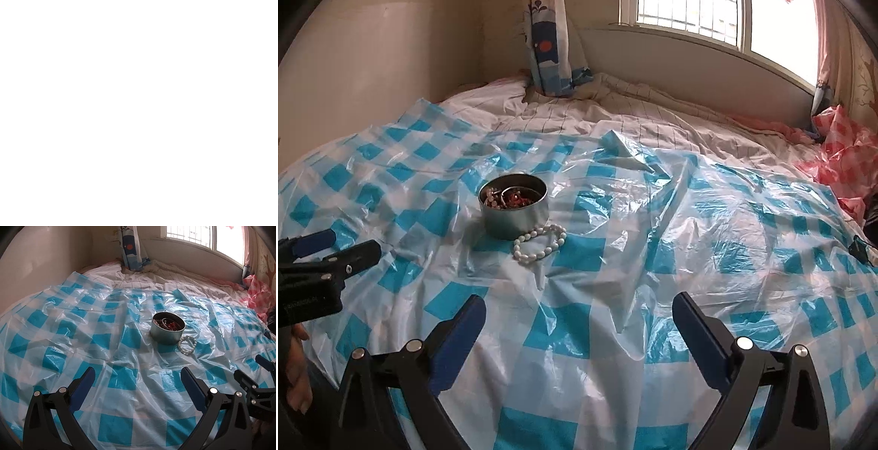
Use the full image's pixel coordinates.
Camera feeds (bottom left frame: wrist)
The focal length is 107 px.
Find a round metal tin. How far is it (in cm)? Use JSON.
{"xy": [166, 333], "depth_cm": 26.2}
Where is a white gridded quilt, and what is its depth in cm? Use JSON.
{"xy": [138, 277], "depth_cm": 73.7}
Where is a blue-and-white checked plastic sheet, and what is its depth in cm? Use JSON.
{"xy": [120, 381], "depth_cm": 19.8}
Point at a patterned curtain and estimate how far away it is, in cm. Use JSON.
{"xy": [131, 248], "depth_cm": 67.6}
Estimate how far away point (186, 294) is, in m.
0.522
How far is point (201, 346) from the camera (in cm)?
26.7
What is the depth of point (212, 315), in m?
0.380
